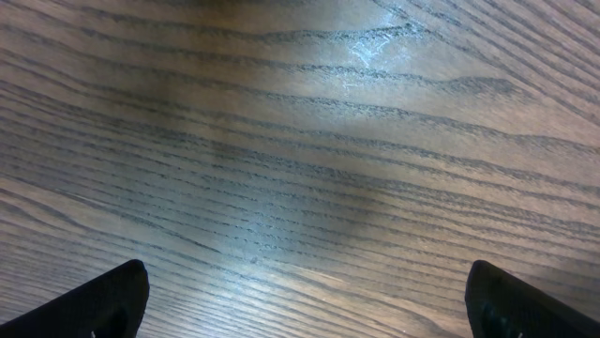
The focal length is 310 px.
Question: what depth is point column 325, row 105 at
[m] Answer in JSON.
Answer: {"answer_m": 0.124}

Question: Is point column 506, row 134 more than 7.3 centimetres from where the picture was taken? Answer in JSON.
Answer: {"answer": true}

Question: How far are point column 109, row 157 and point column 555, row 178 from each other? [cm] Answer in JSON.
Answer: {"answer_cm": 20.4}

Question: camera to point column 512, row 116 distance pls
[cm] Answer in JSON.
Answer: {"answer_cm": 13.2}

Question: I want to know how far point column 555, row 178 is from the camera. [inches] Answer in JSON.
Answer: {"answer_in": 5.7}

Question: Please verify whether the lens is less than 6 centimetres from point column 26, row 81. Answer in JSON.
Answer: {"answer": false}

